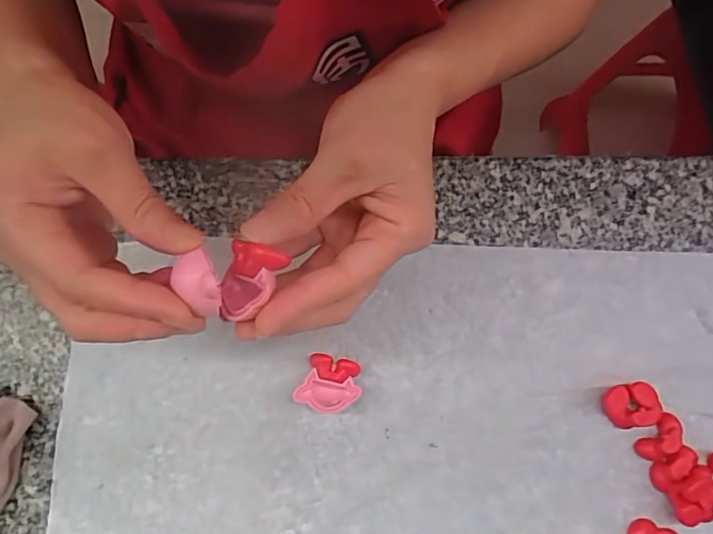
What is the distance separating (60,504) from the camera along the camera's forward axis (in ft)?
1.040

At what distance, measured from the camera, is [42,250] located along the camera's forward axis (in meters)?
0.194

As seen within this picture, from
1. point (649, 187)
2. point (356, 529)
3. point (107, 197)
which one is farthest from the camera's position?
point (649, 187)

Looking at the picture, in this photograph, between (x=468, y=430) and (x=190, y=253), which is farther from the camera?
(x=468, y=430)

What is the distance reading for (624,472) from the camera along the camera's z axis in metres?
0.318

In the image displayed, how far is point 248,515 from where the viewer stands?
315 mm

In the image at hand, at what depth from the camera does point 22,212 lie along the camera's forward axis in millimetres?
195

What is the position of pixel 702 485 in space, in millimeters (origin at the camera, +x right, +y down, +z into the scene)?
(198, 125, 301)

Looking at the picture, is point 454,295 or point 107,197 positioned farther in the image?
point 454,295

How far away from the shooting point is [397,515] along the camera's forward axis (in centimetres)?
31.4

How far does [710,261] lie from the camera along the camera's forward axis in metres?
0.339

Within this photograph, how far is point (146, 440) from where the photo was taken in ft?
1.062

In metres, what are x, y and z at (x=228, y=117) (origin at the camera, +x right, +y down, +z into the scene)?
(-0.100, -0.117, 0.408)

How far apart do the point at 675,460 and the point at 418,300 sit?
0.581 feet

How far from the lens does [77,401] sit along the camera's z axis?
0.327m

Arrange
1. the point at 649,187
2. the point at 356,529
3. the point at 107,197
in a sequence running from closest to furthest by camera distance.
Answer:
the point at 107,197 → the point at 356,529 → the point at 649,187

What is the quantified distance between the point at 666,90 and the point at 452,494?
713 millimetres

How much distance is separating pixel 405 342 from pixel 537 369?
3.25 inches

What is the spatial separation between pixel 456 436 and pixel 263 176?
20.9 cm

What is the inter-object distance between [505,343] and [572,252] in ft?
0.247

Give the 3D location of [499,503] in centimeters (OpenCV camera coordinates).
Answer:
(8.5, 14.2, 31.4)

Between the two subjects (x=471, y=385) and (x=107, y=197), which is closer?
(x=107, y=197)

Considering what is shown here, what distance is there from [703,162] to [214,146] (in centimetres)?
35.0
